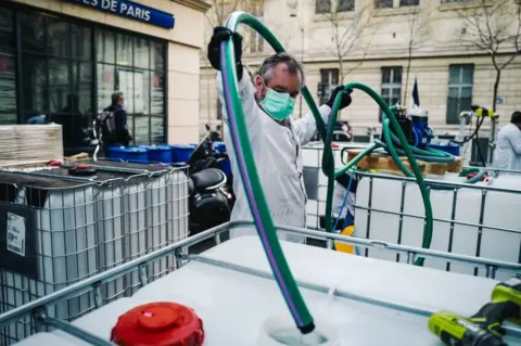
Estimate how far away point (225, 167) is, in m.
6.293
